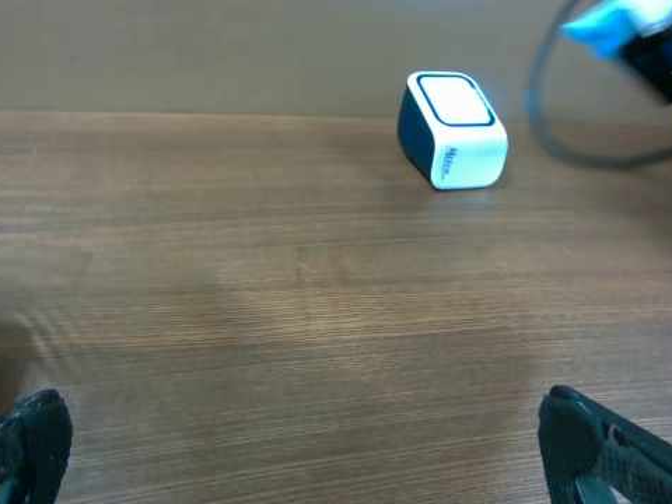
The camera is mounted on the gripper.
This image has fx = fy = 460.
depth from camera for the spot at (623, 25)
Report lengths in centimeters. It's about 34.8 cm away.
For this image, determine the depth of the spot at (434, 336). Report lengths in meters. 0.327 m from the camera.
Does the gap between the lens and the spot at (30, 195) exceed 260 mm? yes
